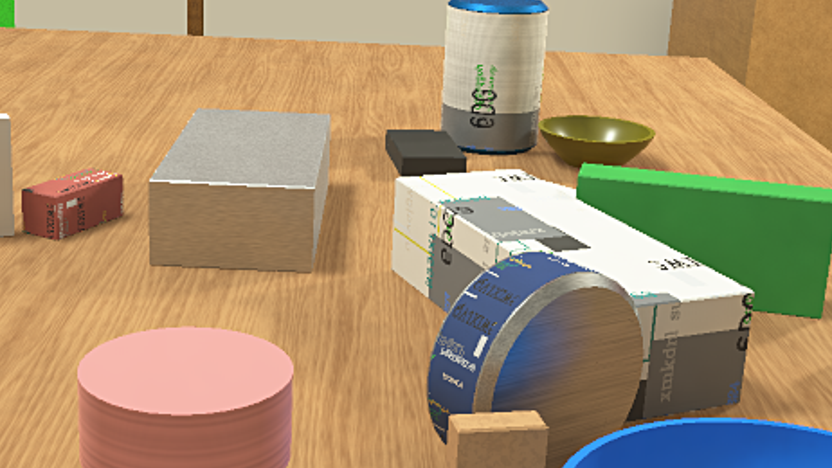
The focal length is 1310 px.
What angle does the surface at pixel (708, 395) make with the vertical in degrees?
0
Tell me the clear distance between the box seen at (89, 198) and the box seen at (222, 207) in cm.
3
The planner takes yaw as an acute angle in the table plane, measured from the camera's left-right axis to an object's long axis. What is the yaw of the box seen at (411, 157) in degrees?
80
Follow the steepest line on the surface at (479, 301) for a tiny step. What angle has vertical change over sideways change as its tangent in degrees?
42
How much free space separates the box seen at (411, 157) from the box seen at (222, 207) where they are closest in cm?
5
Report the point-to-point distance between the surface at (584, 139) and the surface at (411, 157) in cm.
16
